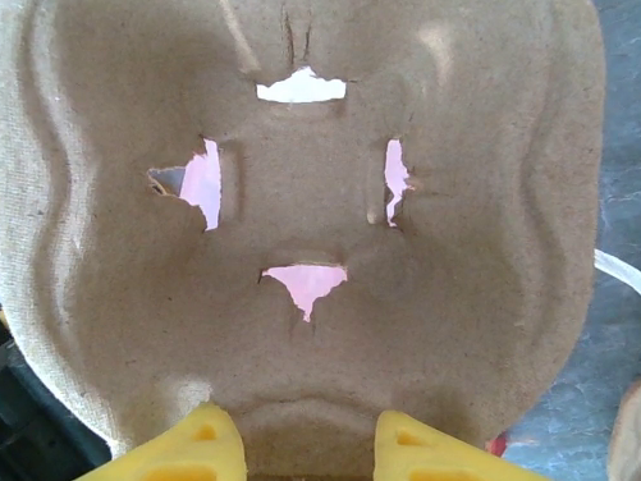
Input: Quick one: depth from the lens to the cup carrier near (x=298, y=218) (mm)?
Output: From where the picture was taken, the cup carrier near (x=298, y=218) is about 130 mm away.
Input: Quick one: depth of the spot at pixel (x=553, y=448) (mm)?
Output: From where the picture was taken, the spot at pixel (x=553, y=448) is about 375 mm away.
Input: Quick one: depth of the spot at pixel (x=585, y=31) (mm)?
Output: From where the picture was taken, the spot at pixel (x=585, y=31) is about 84 mm away.
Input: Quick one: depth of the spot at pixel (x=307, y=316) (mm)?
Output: From where the picture was taken, the spot at pixel (x=307, y=316) is about 115 mm away.
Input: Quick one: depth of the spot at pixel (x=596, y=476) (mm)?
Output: From where the picture was taken, the spot at pixel (x=596, y=476) is about 359 mm away.
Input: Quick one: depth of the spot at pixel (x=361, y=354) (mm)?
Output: From where the picture was taken, the spot at pixel (x=361, y=354) is about 103 mm away.
